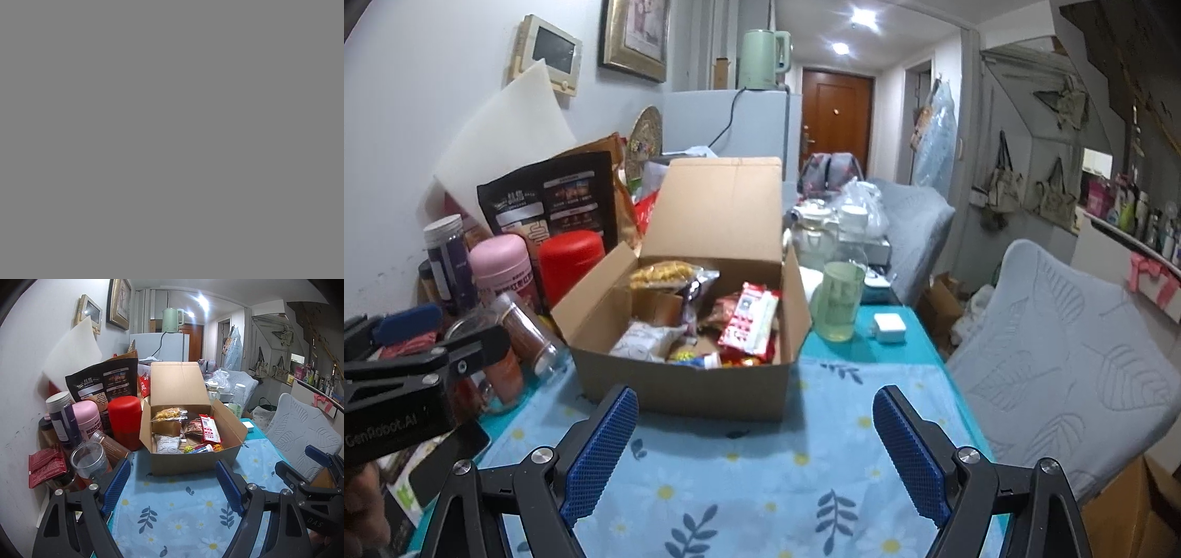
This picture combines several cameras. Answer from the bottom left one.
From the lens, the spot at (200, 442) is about 43.6 centimetres away.
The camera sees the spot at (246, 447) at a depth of 41.2 centimetres.
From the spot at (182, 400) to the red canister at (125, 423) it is 23.8 centimetres.
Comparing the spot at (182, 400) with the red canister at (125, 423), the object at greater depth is the spot at (182, 400).
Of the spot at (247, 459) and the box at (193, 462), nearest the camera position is the box at (193, 462).
